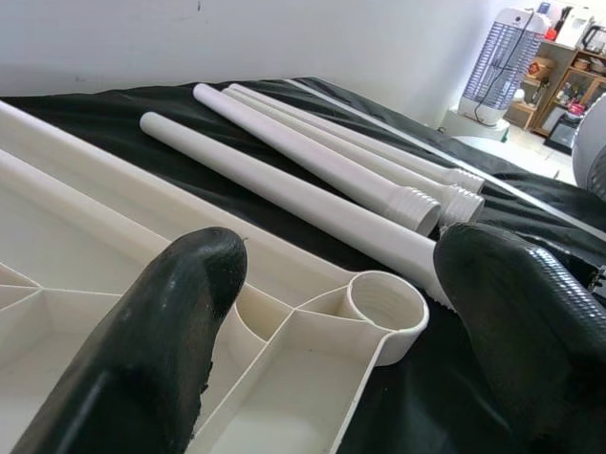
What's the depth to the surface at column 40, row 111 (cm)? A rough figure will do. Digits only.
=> 46
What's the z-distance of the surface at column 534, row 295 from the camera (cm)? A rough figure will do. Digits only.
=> 7
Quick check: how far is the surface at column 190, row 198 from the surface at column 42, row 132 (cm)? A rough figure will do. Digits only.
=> 18
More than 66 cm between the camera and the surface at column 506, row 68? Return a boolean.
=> True
